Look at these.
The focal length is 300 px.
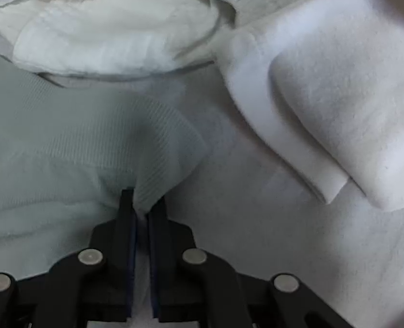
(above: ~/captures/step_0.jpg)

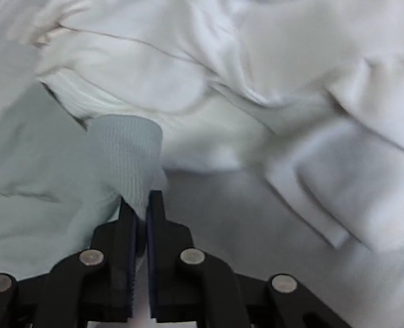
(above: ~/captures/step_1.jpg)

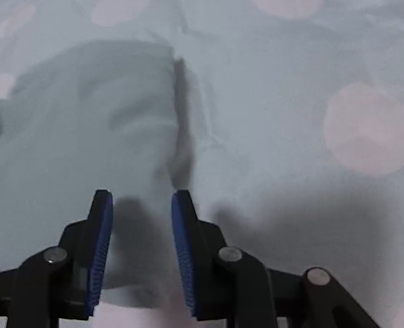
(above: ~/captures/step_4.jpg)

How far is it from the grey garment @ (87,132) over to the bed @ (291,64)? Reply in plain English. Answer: I'd say 14.7 cm.
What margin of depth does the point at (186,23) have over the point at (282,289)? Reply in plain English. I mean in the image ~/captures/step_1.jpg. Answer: The point at (186,23) is 12.0 cm farther back.
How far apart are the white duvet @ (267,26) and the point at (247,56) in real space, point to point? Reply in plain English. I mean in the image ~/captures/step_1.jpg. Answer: The distance is about 2.4 cm.
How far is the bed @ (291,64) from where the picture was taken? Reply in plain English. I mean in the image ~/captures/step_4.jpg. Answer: I'd say 20.2 cm.
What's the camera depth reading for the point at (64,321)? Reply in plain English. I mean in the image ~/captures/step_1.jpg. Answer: Around 5.4 cm.
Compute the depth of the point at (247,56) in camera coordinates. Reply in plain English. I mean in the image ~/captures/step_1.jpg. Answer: About 18.3 cm.
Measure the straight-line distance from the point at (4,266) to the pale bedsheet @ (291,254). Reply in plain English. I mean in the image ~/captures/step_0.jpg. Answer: Just about 12.8 cm.
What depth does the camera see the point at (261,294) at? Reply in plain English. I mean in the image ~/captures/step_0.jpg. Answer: Roughly 7.6 cm from the viewpoint.
